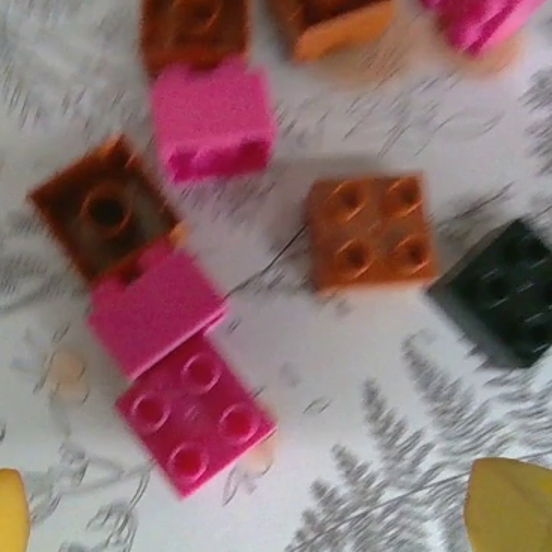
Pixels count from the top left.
**Printing this photo line by line beginning at the top, would the studs-up orange block @ (372, 239) start printing earlier than the pink lego @ (215, 124)?
[A] yes
[B] no**
[B] no

**Which direction should a lid resting on the pink lego @ (215, 124) be shifted in the image to cover the studs-up orange block @ (372, 239) instead, left or right?
[A] right
[B] left**
[A] right

**Suppose someone at the camera is told the pink lego @ (215, 124) is rightward of the studs-up orange block @ (372, 239). Were they told the truth?
[A] yes
[B] no**
[B] no

